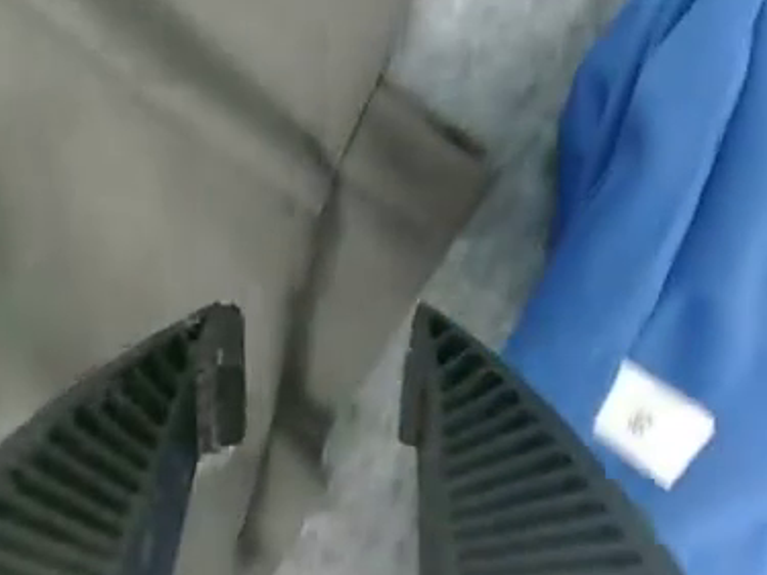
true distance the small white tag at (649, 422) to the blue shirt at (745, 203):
4.1 cm.
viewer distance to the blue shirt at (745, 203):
15.1 cm.
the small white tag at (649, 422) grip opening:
1.9 cm.
